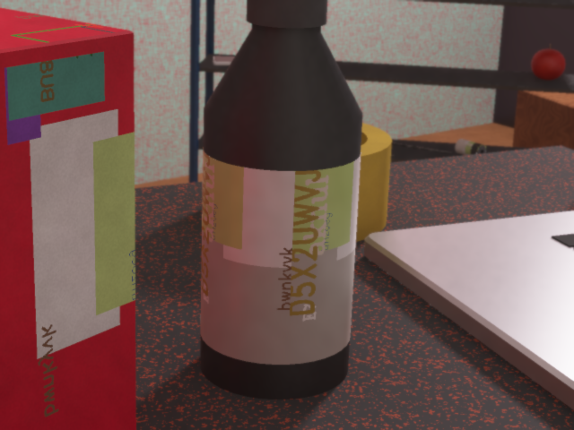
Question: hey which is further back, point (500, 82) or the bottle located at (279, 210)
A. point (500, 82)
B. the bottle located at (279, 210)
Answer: A. point (500, 82)

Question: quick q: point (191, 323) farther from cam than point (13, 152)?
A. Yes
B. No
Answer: A. Yes

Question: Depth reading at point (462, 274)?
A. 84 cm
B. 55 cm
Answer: B. 55 cm

